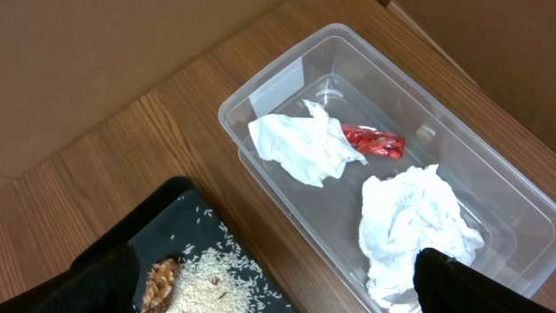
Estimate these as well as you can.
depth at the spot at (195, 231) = 379 mm
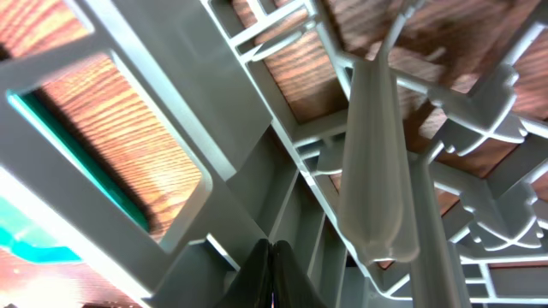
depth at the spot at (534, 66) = 97 mm
